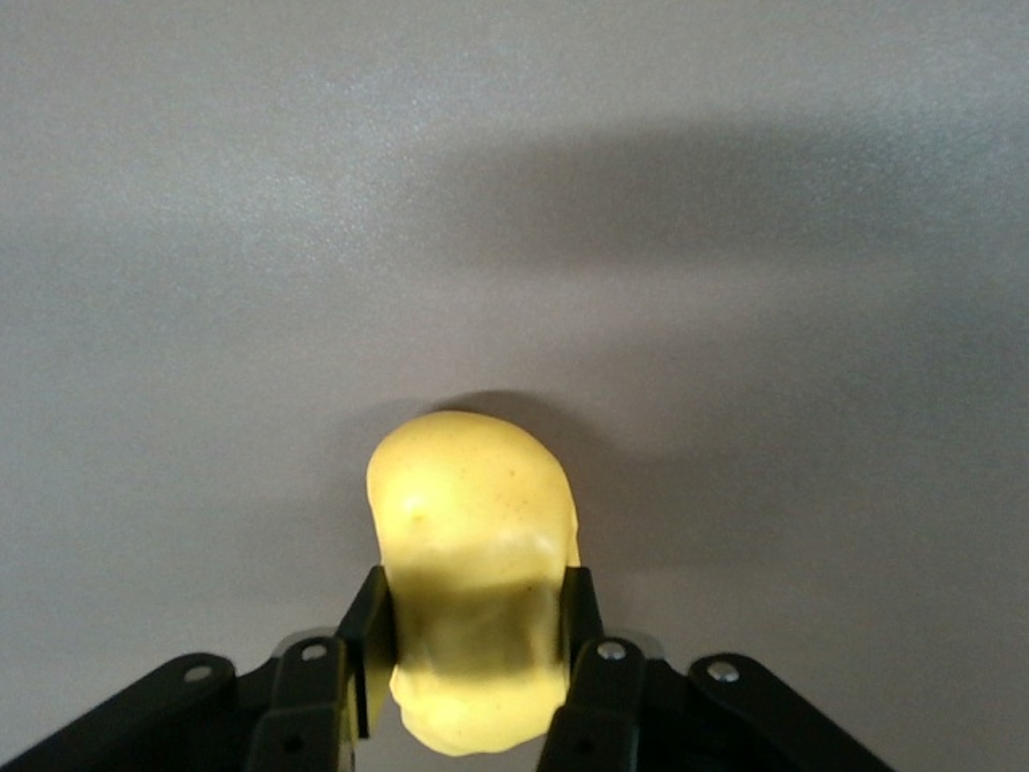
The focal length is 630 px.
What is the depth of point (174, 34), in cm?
14.5
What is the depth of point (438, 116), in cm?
14.6
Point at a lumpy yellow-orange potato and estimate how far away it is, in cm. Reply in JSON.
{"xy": [470, 570], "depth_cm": 14.0}
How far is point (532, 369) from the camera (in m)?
0.163
